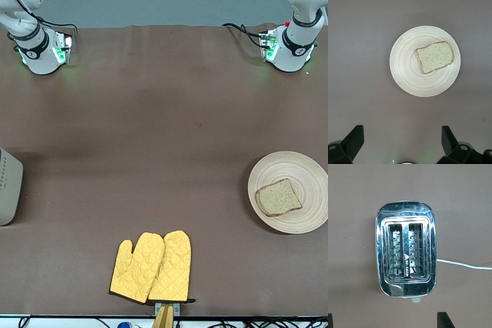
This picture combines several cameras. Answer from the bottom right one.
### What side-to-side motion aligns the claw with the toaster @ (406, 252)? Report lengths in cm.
Just about 3.8 cm right.

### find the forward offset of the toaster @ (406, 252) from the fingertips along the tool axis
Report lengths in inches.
11.8 in forward.

